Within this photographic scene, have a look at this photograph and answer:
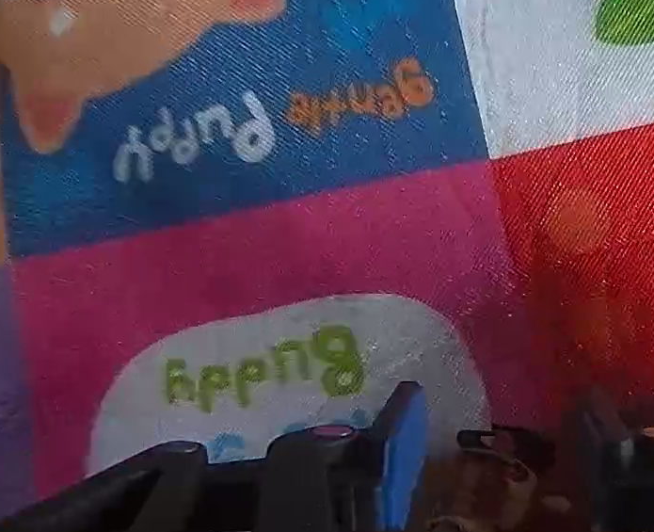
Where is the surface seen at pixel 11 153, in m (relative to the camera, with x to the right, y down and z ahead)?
(-0.134, -0.044, 0.270)

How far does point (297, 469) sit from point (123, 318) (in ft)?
0.627

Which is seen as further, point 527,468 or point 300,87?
point 300,87

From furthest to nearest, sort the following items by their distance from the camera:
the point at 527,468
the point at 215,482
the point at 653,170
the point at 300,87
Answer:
the point at 300,87 → the point at 653,170 → the point at 527,468 → the point at 215,482

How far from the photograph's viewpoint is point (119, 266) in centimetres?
26.4

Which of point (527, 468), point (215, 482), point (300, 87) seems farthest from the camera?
point (300, 87)

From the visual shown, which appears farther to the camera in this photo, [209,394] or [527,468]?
[209,394]

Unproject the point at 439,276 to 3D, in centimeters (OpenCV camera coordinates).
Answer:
(4.0, 0.4, 24.9)

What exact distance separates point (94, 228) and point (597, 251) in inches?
7.49

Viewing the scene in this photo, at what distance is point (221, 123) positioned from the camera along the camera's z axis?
262 mm

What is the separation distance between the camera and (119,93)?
0.877 feet

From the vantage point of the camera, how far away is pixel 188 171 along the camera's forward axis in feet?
0.862

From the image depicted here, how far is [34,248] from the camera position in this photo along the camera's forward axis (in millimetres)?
267

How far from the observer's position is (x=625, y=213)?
0.234 meters

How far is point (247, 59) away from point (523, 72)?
105 millimetres

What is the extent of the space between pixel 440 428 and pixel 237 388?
7.4cm

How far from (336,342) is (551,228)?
0.088 metres

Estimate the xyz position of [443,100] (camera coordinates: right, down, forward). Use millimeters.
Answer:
(42, -61, 250)

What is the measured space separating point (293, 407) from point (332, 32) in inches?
5.47

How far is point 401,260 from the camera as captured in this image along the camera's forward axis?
0.825 ft

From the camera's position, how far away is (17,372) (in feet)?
0.863

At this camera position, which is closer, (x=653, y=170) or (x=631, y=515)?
(x=631, y=515)

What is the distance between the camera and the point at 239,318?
25.8 cm
